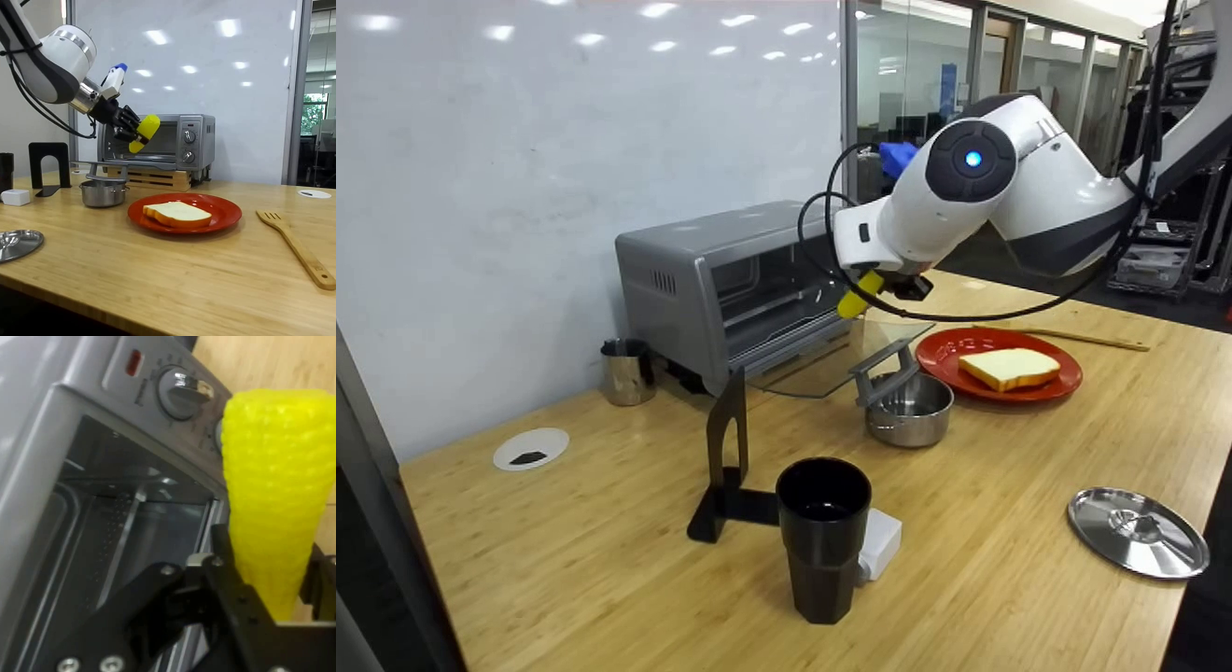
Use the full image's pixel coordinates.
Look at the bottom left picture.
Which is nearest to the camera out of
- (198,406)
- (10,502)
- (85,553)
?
(10,502)

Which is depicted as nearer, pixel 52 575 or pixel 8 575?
pixel 8 575

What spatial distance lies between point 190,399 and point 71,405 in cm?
8.8

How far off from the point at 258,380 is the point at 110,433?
27.9cm

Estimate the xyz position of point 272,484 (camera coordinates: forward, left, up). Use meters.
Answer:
(0.113, -0.035, 0.007)

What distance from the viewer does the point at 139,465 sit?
0.297 metres

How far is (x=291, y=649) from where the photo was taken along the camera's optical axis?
7.5 centimetres

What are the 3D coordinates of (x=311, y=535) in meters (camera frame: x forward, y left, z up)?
(0.126, -0.055, -0.012)

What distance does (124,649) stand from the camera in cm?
8.7

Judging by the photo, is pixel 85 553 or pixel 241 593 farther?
pixel 85 553

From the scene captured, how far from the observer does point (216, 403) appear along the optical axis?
11.51 inches

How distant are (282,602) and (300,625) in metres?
0.047

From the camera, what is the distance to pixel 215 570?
4.72 inches

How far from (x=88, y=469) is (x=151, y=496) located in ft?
0.239

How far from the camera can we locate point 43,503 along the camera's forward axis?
226 millimetres

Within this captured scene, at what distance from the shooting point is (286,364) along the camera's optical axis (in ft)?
1.413

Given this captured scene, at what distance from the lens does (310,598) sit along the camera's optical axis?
0.446 feet
